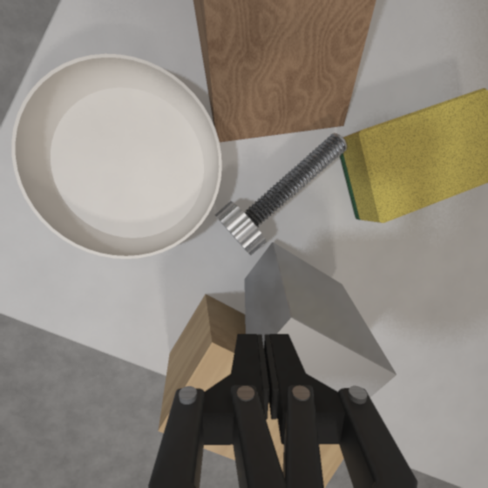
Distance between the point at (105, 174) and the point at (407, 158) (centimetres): 21
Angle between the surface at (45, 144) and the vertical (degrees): 41
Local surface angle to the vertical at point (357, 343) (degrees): 17
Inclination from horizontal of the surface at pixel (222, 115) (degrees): 39
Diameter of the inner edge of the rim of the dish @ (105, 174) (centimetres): 12
